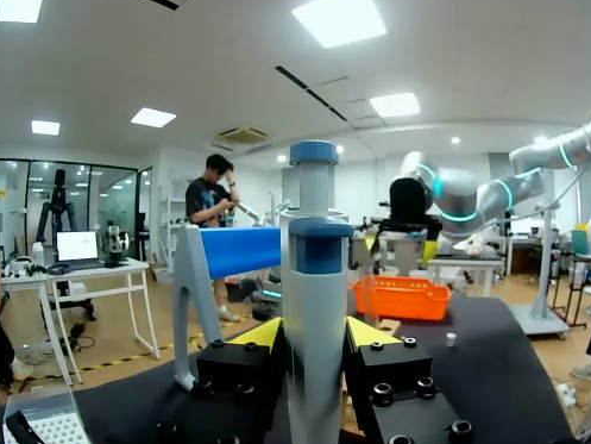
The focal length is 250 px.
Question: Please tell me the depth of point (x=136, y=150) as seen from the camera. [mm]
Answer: Close to 4586 mm.

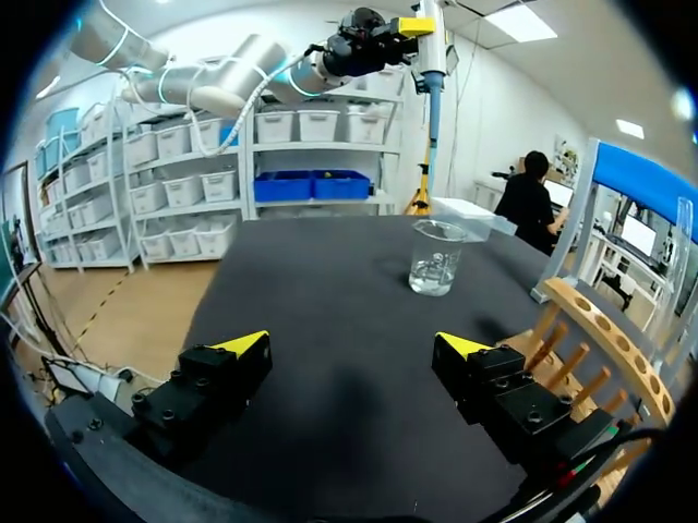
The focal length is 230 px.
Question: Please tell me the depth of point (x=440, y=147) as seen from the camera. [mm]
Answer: Close to 2158 mm.

